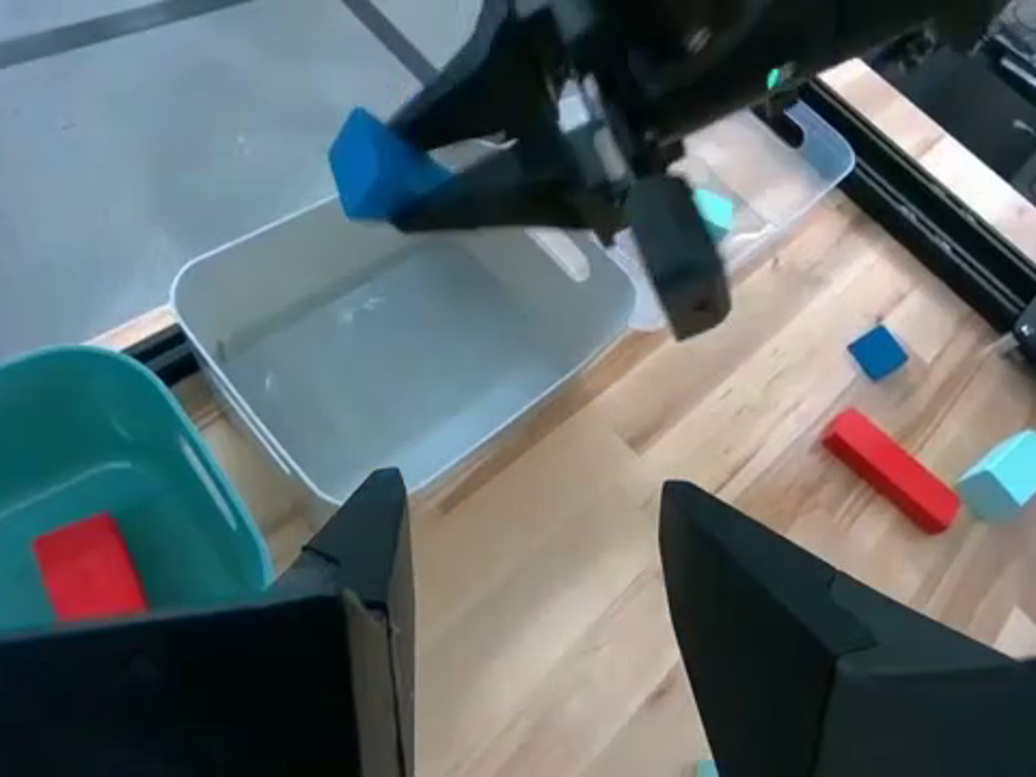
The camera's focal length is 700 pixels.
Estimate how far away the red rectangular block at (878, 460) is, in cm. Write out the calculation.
Actual size ≈ 9.3 cm
Opposite edges: (832, 421), (951, 521)
Size in pixels = √((951 − 832)² + (521 − 421)²) = 155 px
Distance from the camera = focal length × actual size / size in pixels = 700 × 9.3 / 155 = 42.0 cm
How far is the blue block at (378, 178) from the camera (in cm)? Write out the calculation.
Actual size ≈ 3.6 cm
Opposite edges: (332, 145), (410, 202)
Size in pixels = √((410 − 332)² + (202 − 145)²) = 97 px
Distance from the camera = focal length × actual size / size in pixels = 700 × 3.6 / 97 = 26.0 cm
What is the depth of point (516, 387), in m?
0.403
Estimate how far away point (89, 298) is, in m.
1.242
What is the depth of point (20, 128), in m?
1.369
